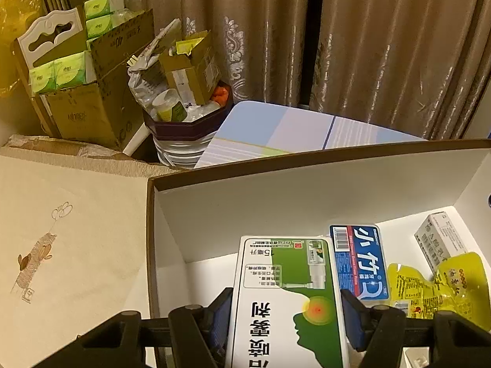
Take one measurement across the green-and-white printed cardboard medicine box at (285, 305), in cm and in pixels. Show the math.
Real span: about 4.1 cm
Edges: (231, 306), (340, 304)
Apparent span = sqrt((340 - 231)^2 + (306 - 304)^2) = 109 px
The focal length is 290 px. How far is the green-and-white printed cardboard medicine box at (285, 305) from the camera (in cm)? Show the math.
Depth = focal length * real span / apparent span = 290 * 4.1 / 109 = 10.9 cm
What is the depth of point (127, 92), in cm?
78.7
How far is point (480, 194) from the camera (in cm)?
29.1
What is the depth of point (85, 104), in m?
0.675
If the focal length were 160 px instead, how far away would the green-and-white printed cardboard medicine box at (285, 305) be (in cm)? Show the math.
Depth = focal length * real span / apparent span = 160 * 4.1 / 109 = 6.0 cm
